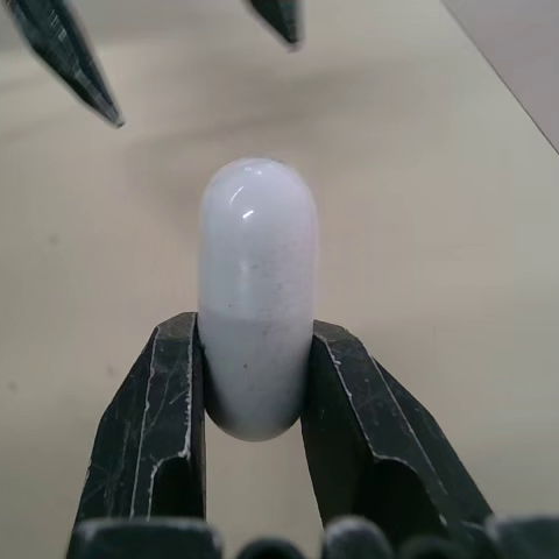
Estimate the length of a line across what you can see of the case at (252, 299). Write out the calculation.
Actual size ≈ 2.0 cm
Opposite edges: (198, 297), (315, 302)
Apparent size = √((315 - 198)² + (302 - 297)²) = 117 px
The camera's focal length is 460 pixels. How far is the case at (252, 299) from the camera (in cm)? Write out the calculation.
Depth = focal length · actual size / apparent size = 460 · 2.0 / 117 = 7.9 cm
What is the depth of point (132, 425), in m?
0.062
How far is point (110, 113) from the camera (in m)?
0.155
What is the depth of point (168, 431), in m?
0.061
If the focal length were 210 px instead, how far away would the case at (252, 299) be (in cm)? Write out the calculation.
Depth = focal length · actual size / apparent size = 210 · 2.0 / 117 = 3.6 cm
